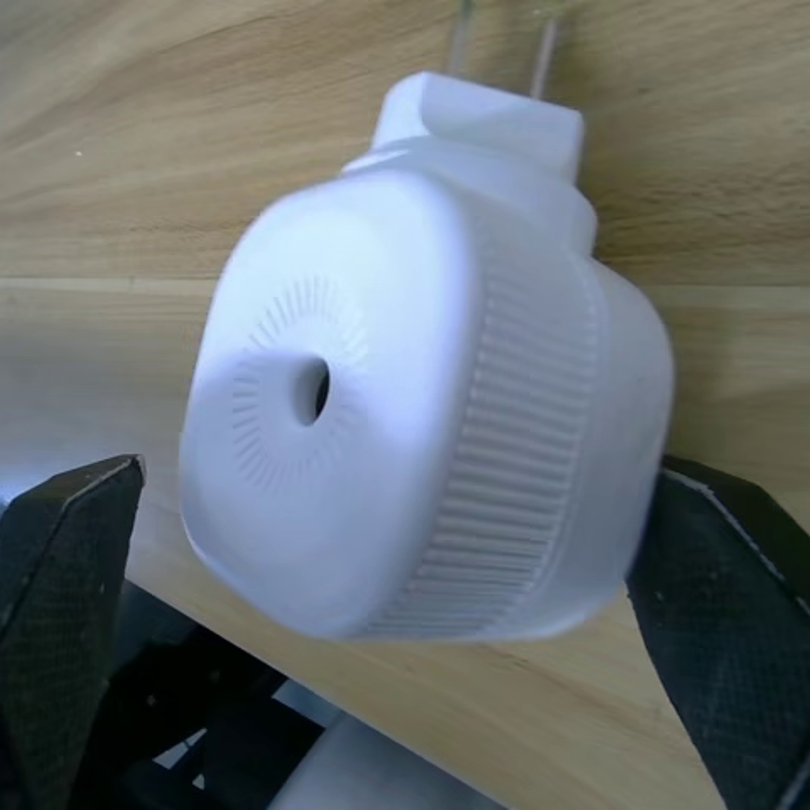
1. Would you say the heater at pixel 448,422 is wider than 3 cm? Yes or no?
yes
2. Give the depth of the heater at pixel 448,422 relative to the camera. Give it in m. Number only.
0.07
